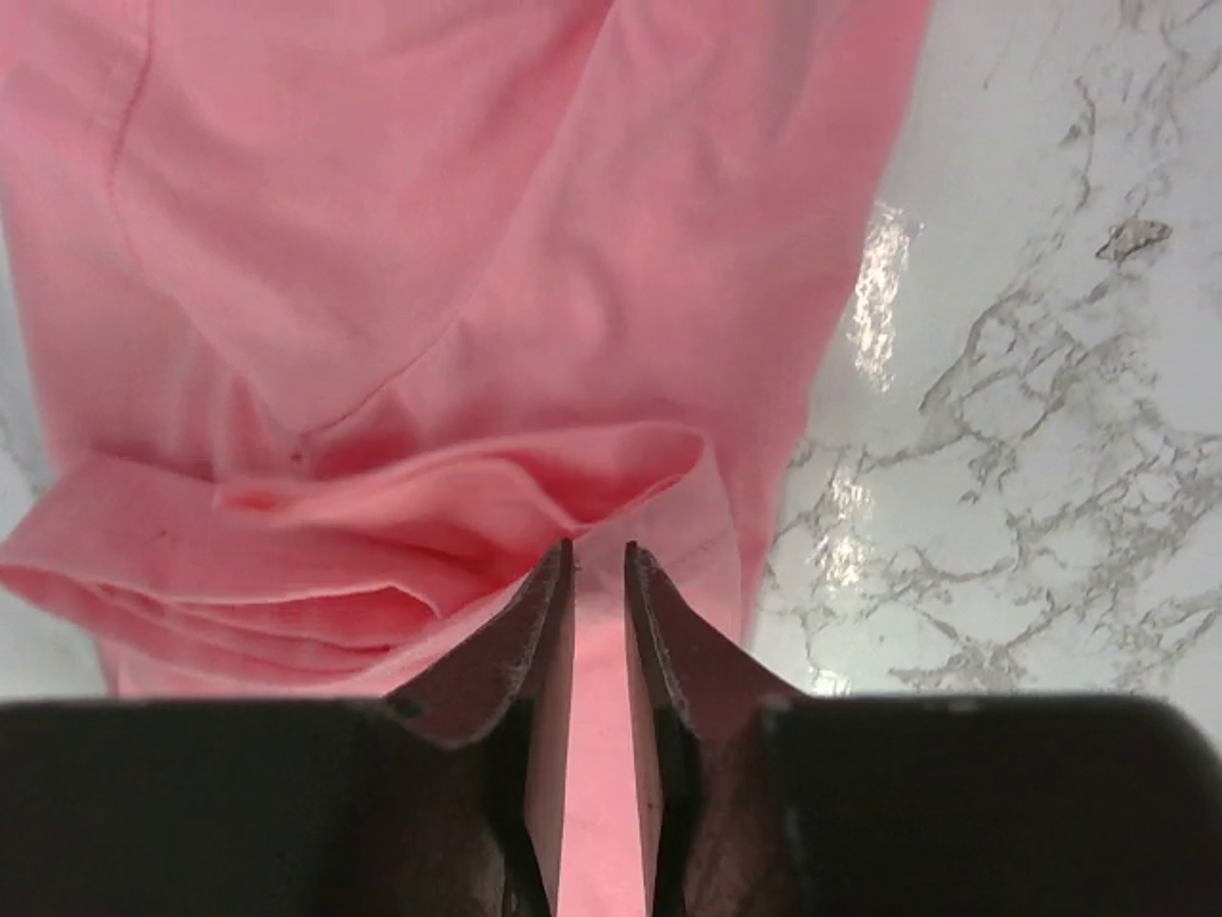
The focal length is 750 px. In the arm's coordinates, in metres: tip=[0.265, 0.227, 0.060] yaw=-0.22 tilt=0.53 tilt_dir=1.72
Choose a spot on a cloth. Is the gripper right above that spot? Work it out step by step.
Cloth: pixel (409, 295)
Spot straight below the gripper: (628, 492)
Offset right in the image ≈ -0.056 m
Offset up in the image ≈ 0.044 m
Image right, in the arm's axes = (cos(yaw), sin(yaw)) = (cos(-0.22), sin(-0.22)) = (0.976, -0.218)
Image up, in the arm's axes = (-sin(yaw), cos(yaw)) = (0.218, 0.976)
Move = offset right × image right + offset up × image up = -0.056 × (0.976, -0.218) + 0.044 × (0.218, 0.976) = (-0.045, 0.055) m
New position = tip + move = (0.265, 0.227) + (-0.045, 0.055) = (0.220, 0.282) m
Distance to move = √((-0.045)² + 0.055²) = 0.071 m
Lined up (within 0.02 m)? 0.071 ≥ 0.02, so no
